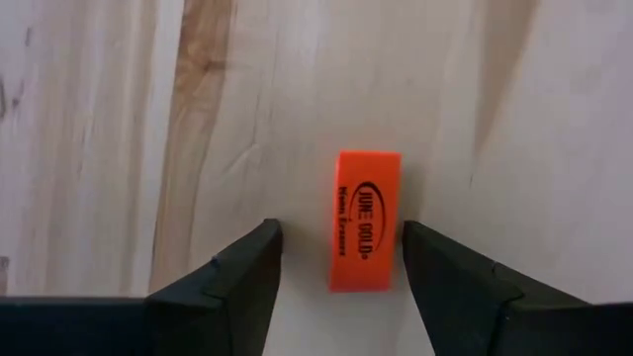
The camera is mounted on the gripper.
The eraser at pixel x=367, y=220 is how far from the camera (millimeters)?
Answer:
104 millimeters.
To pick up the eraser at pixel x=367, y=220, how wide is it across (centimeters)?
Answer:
2.1 centimeters.
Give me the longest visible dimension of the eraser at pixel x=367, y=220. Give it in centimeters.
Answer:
4.7 centimeters.
